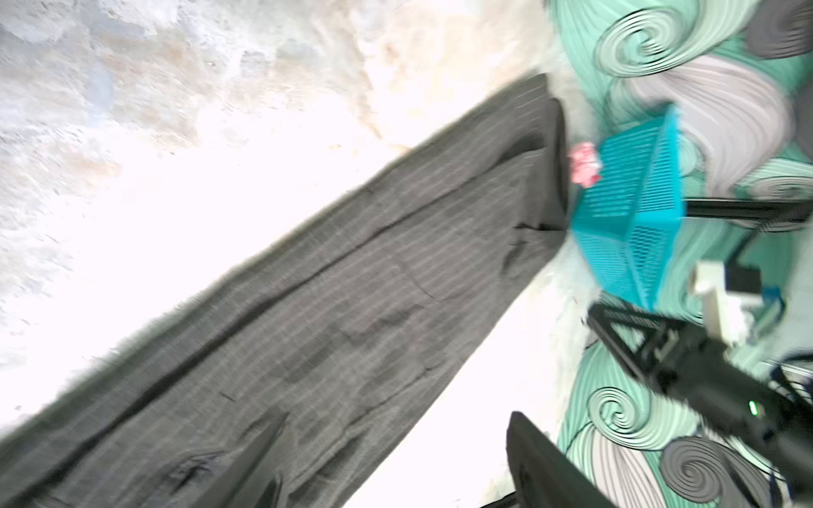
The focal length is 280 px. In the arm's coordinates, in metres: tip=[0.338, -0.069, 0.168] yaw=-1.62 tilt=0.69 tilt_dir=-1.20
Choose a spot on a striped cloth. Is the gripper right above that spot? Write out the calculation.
Striped cloth: pixel (334, 337)
Spot straight below the gripper: (271, 295)
Error right in the picture ≈ 0.050 m
Error up in the picture ≈ -0.048 m
Picture right, in the arm's axes = (cos(yaw), sin(yaw)) = (cos(-1.62), sin(-1.62)) = (-0.049, -0.999)
Picture up, in the arm's axes = (-sin(yaw), cos(yaw)) = (0.999, -0.049)
Move = error right · picture right + error up · picture up = 0.050 · (-0.049, -0.999) + (-0.048) · (0.999, -0.049) = (-0.050, -0.048) m
Target = tip + move = (0.338, -0.069) + (-0.050, -0.048) = (0.288, -0.117) m
Length of the move = √((-0.050)² + (-0.048)²) = 0.069 m
Lined up (within 0.02 m)? 0.069 ≥ 0.02, so no
